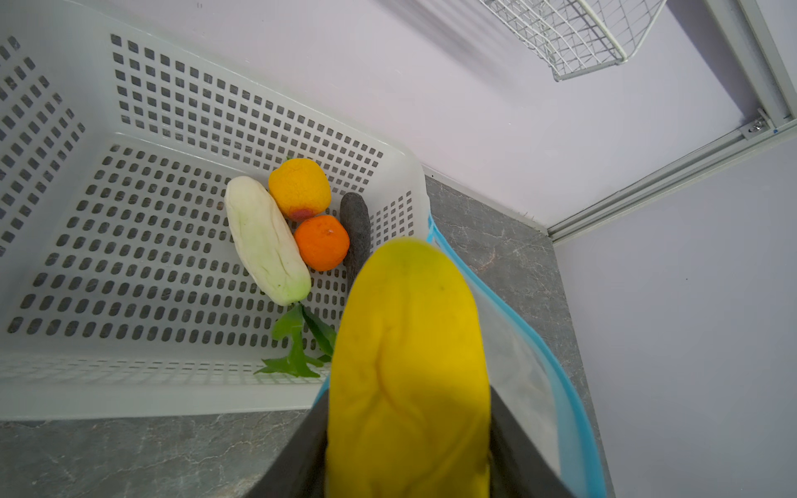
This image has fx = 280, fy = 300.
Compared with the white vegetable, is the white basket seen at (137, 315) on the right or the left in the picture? left
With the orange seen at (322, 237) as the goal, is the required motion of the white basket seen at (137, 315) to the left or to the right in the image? right
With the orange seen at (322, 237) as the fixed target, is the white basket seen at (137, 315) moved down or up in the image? up
